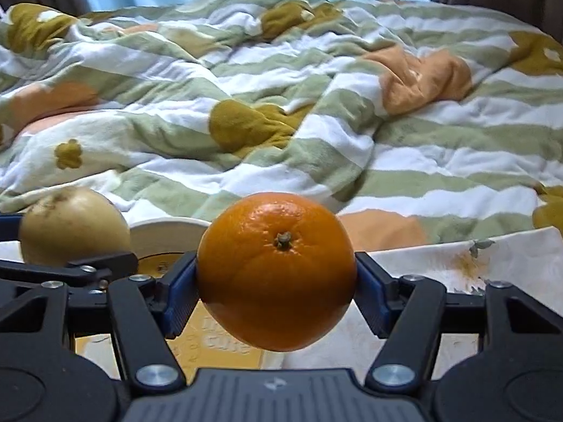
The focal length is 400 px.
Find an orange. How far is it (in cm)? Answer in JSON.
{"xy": [276, 269], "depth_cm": 11.0}
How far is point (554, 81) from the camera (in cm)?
69.5
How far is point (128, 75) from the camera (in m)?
0.867
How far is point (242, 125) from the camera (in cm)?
68.4
